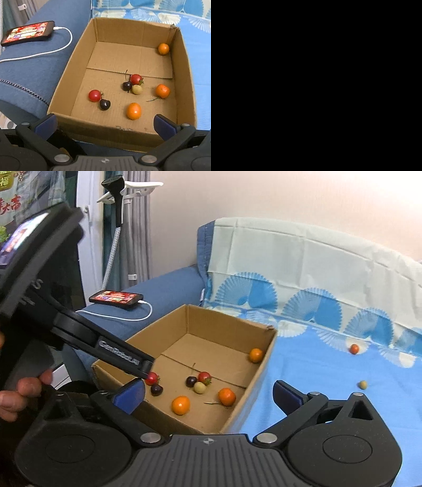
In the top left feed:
Compared with the surface at (103, 133), is the open cardboard box @ (184, 74) farther from the camera? Return a boolean. -> true
Which one is closer up, the surface at (8, 91) or the phone @ (29, 33)? -> the surface at (8, 91)
What's the range from the camera to the surface at (198, 28)? -> 60 centimeters
how far away is the open cardboard box @ (184, 74) from the phone @ (29, 33) -> 42 centimeters
For my depth test, please say which of the surface at (24, 86) and the surface at (84, 137) is the farther object. -> the surface at (84, 137)
How far off is the surface at (200, 125) from whoever took this picture? -> 34 centimeters
